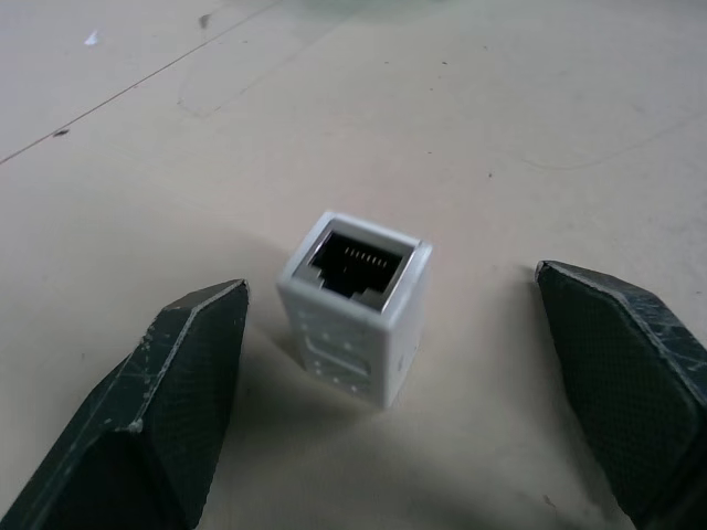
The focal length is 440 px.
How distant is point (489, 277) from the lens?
0.346 feet

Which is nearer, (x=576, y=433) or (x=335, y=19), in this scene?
(x=576, y=433)

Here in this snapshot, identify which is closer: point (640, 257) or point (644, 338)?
point (644, 338)

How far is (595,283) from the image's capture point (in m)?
0.079

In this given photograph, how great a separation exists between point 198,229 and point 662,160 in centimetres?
13.3

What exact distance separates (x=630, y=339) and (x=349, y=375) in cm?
4.7

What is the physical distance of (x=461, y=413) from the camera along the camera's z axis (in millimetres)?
86

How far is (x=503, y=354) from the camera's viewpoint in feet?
0.306

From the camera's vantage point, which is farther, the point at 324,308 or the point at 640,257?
the point at 640,257

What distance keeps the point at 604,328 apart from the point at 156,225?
4.36 inches

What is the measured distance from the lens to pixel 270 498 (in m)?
0.079

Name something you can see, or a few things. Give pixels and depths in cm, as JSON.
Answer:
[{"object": "white coupler", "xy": [355, 307], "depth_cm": 6.8}]

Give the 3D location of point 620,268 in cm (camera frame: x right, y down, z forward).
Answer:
(6.4, 0.0, 10.4)

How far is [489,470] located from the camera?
80 mm

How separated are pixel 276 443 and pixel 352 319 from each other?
35 millimetres

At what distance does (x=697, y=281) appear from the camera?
10.0 centimetres

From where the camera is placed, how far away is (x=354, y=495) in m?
0.079

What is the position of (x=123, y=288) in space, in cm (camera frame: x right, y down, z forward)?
(-5.7, 0.5, 10.7)
